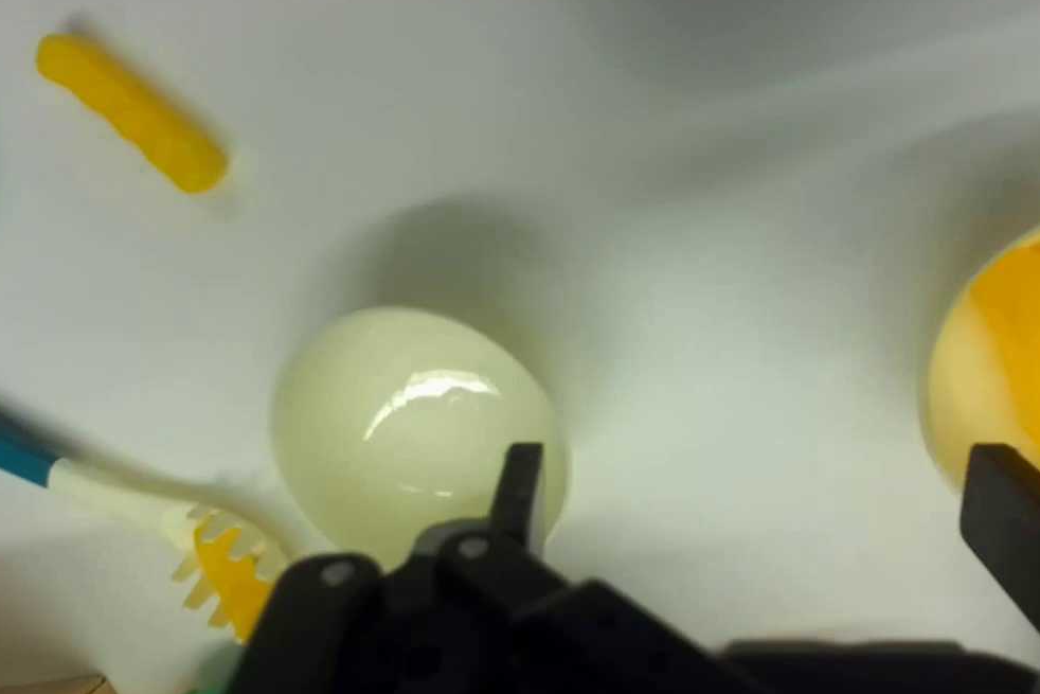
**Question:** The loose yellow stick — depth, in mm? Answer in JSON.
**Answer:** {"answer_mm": 207}

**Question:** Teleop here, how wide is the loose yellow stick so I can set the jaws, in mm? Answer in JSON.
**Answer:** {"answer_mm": 16}

